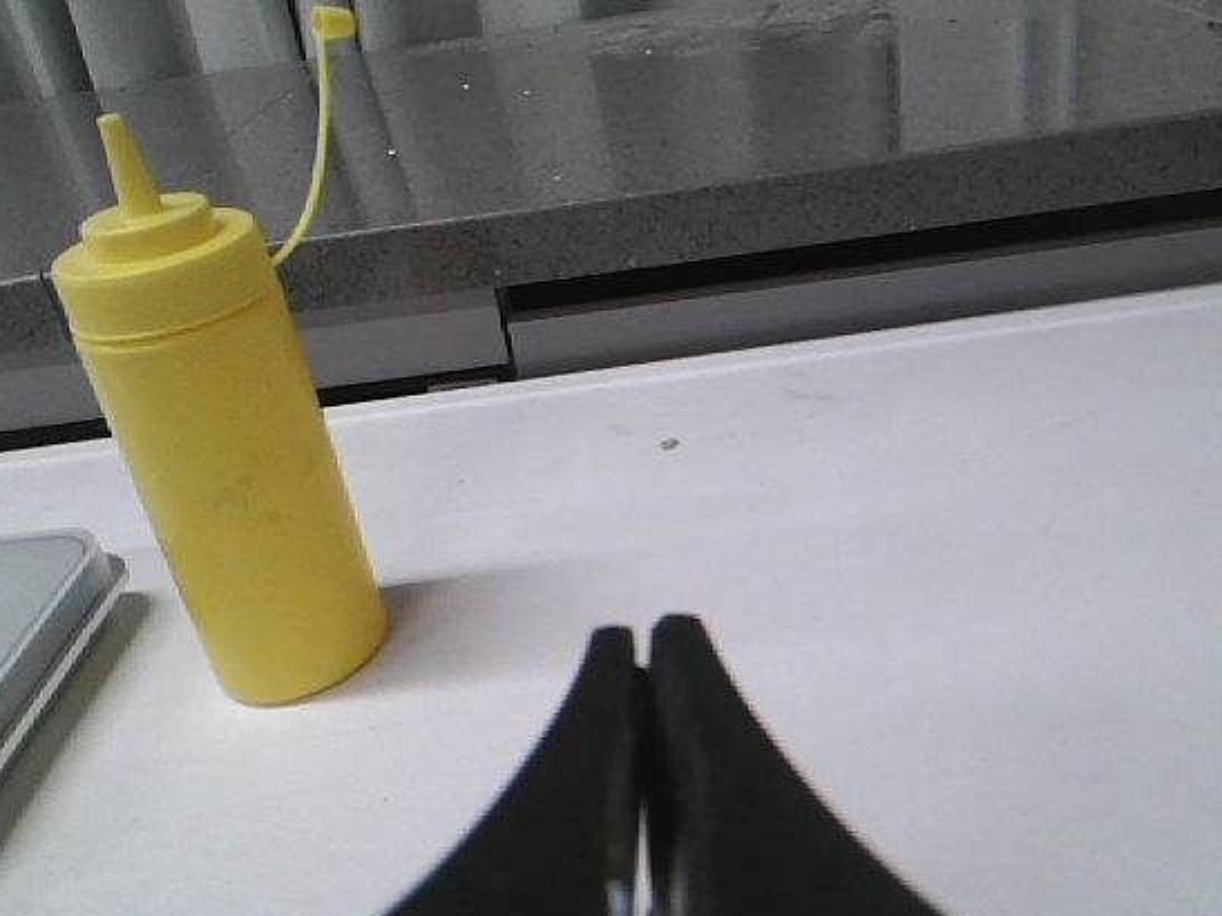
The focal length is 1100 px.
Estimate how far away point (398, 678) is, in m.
0.39
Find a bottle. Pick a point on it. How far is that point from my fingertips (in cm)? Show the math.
Where the fingertips would meet: pixel (673, 705), depth ≈ 11.7 cm
Bottle: pixel (168, 284), depth ≈ 31.0 cm
Forward = object depth − fingertip depth = 31.0 − 11.7 = 19.3 cm
Right of the fingertips ≈ -13.6 cm
Down from the fingertips ≈ -6.5 cm
Straight-line distance = √(forward² + right² + down²) = √(19.3² + (-13.6)² + (-6.5)²) = 24.5 cm
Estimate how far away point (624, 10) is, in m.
1.14
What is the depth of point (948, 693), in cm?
35.1
